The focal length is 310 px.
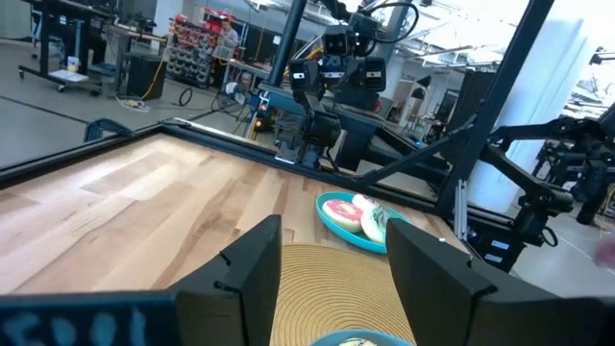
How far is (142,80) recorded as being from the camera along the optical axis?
3.355m

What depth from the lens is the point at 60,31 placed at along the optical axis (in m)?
3.038

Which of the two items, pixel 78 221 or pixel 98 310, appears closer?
pixel 98 310

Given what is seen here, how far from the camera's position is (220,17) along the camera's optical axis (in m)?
3.683

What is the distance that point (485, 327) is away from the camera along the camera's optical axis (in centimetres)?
5.8

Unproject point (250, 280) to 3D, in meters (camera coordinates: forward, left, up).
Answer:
(0.065, 0.012, -0.022)

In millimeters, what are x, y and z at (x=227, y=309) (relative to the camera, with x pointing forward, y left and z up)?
(51, 14, -22)

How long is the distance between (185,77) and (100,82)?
988 millimetres

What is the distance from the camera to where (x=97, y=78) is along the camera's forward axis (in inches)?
130.75

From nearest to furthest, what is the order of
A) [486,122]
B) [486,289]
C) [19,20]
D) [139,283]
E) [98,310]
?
[98,310] → [486,289] → [139,283] → [486,122] → [19,20]

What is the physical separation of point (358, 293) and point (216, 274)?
30.7 cm

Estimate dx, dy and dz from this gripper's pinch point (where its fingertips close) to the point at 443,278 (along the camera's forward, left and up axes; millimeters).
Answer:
(-38, -21, -4)

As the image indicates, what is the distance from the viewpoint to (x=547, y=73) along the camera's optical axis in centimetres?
265.1

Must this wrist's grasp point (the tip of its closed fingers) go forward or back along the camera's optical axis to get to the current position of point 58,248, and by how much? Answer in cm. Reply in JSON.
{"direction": "forward", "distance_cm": 16.5}

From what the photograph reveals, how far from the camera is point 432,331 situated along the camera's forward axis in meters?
0.077

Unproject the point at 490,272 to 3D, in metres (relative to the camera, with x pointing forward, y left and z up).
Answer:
(0.068, -0.040, -0.021)

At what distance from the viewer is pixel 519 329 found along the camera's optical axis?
0.050 meters

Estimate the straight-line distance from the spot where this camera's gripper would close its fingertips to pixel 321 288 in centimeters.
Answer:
24.4

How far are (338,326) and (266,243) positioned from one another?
25.1 cm

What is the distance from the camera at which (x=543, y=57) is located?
263.0 cm

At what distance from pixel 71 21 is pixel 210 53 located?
137.2cm

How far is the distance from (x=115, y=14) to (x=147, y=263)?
396.5 centimetres

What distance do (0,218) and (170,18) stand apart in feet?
13.803

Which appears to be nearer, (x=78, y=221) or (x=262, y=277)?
(x=262, y=277)

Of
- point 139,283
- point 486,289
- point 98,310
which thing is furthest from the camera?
point 139,283

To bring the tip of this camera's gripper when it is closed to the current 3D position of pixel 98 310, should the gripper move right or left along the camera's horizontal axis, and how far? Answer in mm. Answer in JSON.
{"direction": "left", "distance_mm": 34}

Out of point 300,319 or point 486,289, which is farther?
point 300,319
